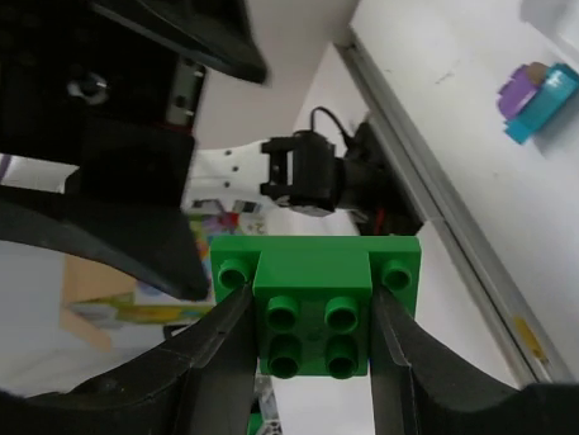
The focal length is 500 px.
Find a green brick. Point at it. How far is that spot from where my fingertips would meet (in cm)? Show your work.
Where the fingertips would meet: at (314, 291), depth: about 14.9 cm
Green brick: at (313, 282), depth: about 13.1 cm
Ahead = object depth - fingertip depth = 13.1 - 14.9 = -1.8 cm
Right of the fingertips: about 0.0 cm
Down from the fingertips: about -0.5 cm
Distance = sqrt(ahead^2 + right^2 + down^2) = sqrt((-1.8)^2 + 0.0^2 + (-0.5)^2) = 1.9 cm
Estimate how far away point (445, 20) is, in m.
0.54
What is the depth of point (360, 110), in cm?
68.0
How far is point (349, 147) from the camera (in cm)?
68.9
